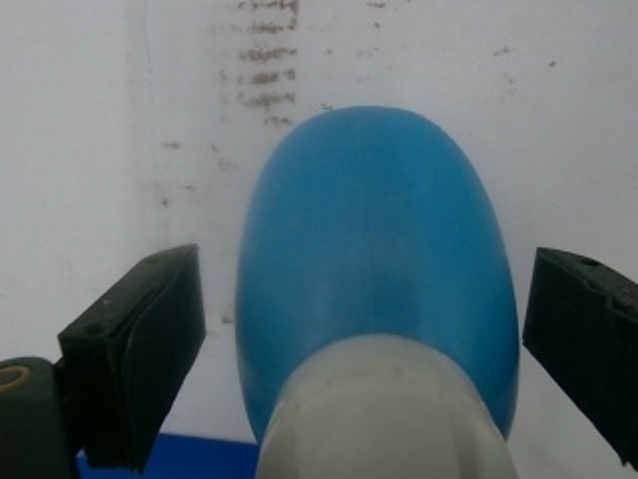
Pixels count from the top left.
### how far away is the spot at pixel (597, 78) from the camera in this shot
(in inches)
8.2 inches

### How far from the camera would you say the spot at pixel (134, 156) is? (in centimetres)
23.7 centimetres

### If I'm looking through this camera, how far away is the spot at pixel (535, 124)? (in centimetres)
21.5 centimetres

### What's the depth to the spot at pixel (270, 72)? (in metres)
0.220 metres

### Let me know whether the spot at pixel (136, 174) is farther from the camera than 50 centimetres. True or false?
False

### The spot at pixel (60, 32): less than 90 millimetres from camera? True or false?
False

